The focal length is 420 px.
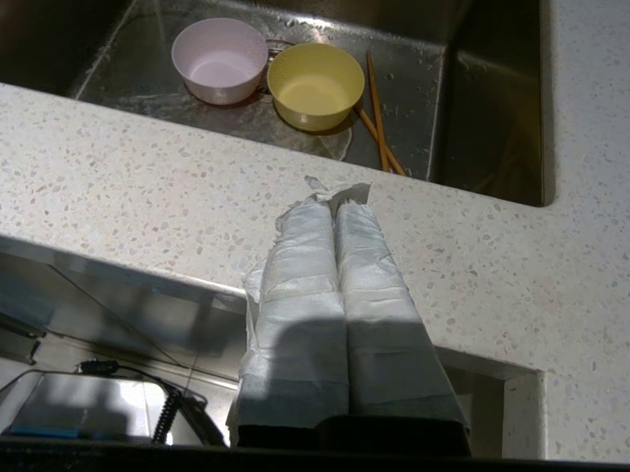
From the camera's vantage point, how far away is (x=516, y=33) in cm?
40.0

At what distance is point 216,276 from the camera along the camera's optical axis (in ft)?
0.742

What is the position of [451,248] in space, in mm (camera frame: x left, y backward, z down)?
(-78, -248, 7)

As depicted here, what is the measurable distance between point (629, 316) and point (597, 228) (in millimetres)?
54

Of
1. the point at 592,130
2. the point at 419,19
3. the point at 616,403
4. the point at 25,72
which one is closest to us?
the point at 616,403

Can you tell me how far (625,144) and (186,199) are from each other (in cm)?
29.0

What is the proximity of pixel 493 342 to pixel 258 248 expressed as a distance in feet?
0.444

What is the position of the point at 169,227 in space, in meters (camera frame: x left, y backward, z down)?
(0.083, -0.235, -0.005)

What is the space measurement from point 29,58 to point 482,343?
21.19 inches

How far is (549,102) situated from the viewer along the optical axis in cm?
30.9

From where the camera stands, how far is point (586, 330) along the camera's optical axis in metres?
0.236

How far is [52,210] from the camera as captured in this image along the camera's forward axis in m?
0.231

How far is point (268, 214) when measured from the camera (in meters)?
0.245

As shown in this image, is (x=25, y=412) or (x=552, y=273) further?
(x=25, y=412)

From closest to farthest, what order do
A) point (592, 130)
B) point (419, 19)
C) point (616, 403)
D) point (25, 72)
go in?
point (616, 403) < point (592, 130) < point (25, 72) < point (419, 19)

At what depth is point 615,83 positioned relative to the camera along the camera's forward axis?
31.7 cm

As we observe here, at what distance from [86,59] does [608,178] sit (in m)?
0.600

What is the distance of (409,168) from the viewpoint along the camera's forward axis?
0.528 meters

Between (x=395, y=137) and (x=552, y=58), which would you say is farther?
(x=395, y=137)

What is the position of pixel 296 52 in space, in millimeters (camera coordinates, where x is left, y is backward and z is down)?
(26, -546, -239)

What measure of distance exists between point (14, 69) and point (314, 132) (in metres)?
0.349

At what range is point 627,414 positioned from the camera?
22.0cm

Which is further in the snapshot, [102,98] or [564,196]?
[102,98]
